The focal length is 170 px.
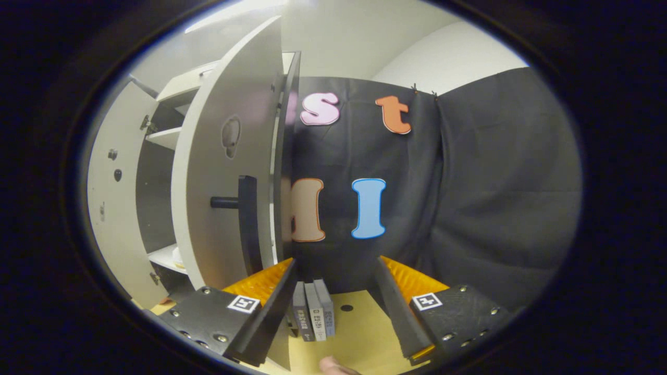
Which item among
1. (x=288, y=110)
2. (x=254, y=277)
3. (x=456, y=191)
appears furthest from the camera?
(x=456, y=191)

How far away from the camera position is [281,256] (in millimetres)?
324

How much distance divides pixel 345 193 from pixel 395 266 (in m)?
0.625

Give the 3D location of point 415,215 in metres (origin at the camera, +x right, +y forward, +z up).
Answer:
(0.410, 0.769, -0.140)

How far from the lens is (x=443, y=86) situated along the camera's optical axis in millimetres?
743

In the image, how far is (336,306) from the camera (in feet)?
2.061

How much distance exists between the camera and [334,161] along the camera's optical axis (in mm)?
728

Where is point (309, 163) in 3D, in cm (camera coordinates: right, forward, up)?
(-10.9, 71.1, 13.9)

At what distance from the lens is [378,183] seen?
75.5 centimetres

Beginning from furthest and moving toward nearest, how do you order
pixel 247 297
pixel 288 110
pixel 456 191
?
pixel 456 191 → pixel 288 110 → pixel 247 297

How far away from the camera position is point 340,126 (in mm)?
735

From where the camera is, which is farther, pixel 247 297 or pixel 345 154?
pixel 345 154

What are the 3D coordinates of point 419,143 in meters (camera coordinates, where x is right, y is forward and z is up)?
(0.457, 0.777, 0.291)

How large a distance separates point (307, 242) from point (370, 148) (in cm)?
57.5

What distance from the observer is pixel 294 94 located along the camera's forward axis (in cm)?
39.6

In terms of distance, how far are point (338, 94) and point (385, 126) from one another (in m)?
0.321

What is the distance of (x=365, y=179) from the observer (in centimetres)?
74.6

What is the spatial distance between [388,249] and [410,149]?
600mm

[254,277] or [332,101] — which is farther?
[332,101]

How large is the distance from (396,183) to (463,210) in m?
0.394

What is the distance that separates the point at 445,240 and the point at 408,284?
864 mm

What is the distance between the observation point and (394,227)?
30.38 inches

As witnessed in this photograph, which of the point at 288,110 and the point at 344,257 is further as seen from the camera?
the point at 344,257
